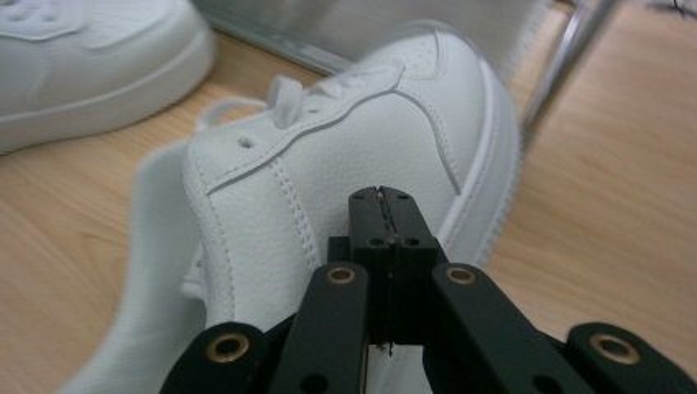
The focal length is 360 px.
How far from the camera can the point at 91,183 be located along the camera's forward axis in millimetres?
233

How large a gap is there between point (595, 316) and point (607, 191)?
0.096 meters

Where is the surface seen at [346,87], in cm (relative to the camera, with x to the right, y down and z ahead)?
(-0.1, -4.9, 16.0)

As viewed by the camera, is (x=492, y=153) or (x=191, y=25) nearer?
(x=492, y=153)

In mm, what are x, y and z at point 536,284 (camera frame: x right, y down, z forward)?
(110, 52, 207)

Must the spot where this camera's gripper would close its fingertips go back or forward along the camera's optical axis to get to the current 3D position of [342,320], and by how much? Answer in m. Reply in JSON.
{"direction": "back", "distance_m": 0.053}

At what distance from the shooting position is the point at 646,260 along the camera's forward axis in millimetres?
219

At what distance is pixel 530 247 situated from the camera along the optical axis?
221mm

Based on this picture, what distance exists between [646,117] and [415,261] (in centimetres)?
32.3

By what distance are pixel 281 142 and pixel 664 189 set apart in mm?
277

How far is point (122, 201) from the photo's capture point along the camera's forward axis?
226 millimetres

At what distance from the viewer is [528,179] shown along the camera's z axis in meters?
0.250

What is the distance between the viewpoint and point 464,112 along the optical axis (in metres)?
0.154

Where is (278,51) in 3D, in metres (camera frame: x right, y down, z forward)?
(-0.060, -0.127, 0.311)

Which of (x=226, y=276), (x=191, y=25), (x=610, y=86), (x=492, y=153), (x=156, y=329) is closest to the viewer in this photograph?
(x=226, y=276)

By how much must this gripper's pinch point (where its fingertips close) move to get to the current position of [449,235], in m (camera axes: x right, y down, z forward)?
(0.028, 0.007, 0.015)

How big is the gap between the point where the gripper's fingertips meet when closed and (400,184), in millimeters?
30

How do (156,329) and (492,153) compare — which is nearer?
(492,153)

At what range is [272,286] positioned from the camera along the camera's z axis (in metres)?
0.098

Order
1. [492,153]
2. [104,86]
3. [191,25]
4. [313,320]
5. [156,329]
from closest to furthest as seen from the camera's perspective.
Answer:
[313,320], [492,153], [156,329], [104,86], [191,25]

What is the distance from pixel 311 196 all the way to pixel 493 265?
143 millimetres

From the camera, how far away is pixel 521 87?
30.2 centimetres

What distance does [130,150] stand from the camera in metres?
0.249

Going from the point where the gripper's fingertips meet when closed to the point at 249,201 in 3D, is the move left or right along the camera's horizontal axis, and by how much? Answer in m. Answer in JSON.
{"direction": "left", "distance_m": 0.038}

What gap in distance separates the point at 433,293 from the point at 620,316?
0.193m

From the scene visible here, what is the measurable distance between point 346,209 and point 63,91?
0.216m

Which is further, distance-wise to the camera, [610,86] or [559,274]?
[610,86]
